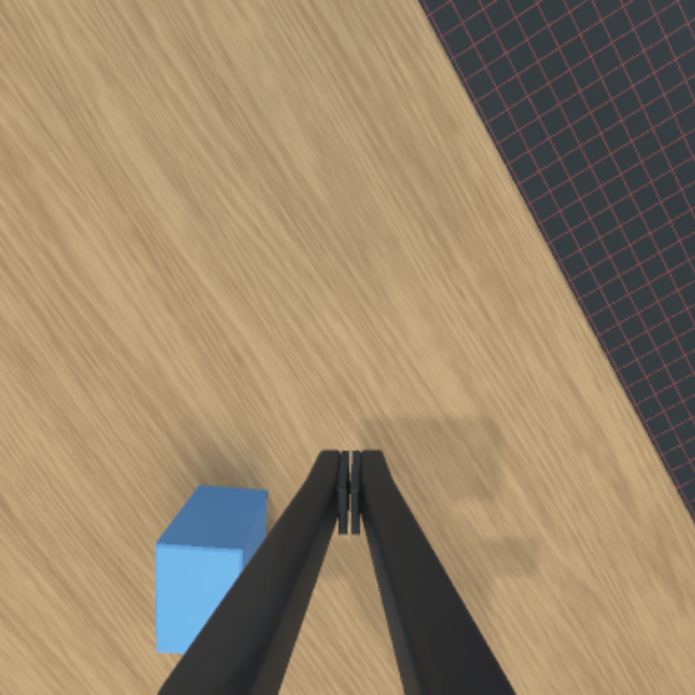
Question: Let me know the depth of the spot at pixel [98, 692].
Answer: about 9.9 inches

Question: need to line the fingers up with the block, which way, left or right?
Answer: left

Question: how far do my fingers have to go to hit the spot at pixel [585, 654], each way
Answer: right by 4.9 inches / down by 5.7 inches / forward by 3.4 inches

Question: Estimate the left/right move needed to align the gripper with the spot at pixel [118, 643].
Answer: left by 5.1 inches

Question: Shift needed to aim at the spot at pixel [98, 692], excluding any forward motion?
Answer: left by 5.7 inches / down by 6.8 inches

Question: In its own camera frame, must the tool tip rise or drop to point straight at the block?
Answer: down

